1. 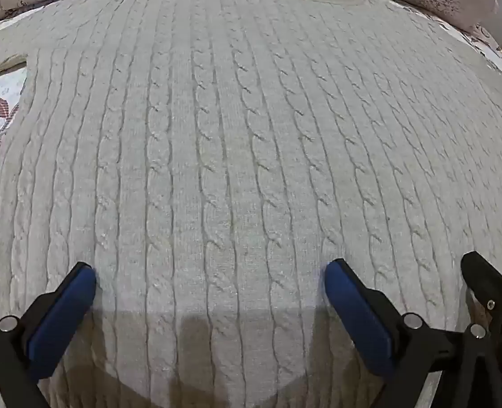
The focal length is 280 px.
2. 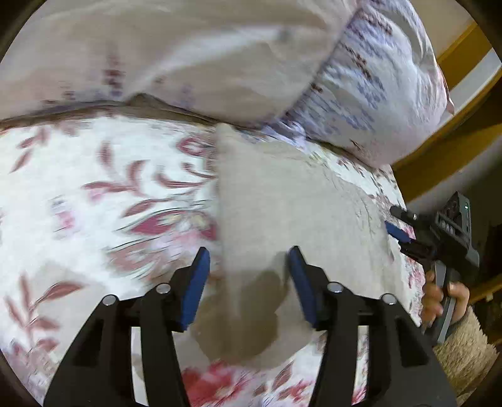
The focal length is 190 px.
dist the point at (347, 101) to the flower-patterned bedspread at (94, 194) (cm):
34
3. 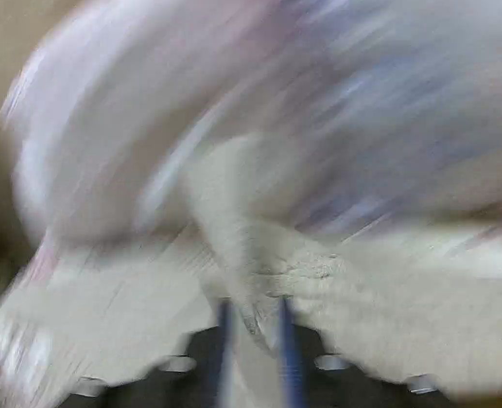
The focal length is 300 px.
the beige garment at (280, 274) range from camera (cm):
28
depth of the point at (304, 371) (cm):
7
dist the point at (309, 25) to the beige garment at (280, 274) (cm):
23
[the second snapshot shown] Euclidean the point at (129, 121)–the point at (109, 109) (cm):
4
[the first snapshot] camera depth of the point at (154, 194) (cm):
13
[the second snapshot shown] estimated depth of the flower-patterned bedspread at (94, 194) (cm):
13
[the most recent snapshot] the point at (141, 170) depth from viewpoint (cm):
31
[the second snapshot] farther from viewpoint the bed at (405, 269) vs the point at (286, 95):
bed at (405, 269)
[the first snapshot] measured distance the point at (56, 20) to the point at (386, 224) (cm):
37
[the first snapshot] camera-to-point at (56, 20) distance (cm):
20
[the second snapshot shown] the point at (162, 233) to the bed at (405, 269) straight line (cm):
53
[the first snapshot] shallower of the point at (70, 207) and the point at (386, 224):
point at (70, 207)
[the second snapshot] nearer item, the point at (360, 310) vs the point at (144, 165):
point at (360, 310)
